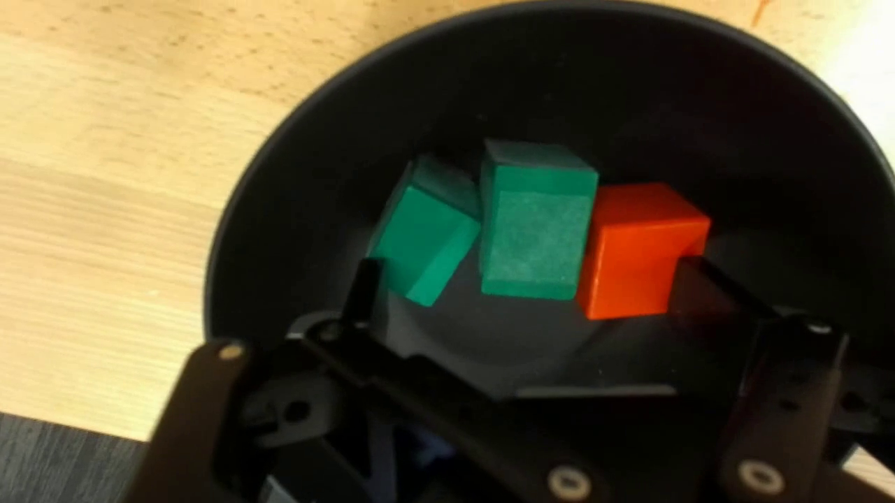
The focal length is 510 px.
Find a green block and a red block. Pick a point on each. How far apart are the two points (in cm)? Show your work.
Green block: at (426, 238), depth ≈ 14.6 cm
Red block: at (636, 261), depth ≈ 15.2 cm
Gap across the image ≈ 6.2 cm
Depth gap = 15.2 - 14.6 = 0.6 cm
Distance = √(gap across the image² + depth gap²) = √(6.2² + 0.6²) = 6.2 cm
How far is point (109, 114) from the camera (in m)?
0.18
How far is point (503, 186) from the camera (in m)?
0.14
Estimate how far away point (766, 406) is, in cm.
8.1
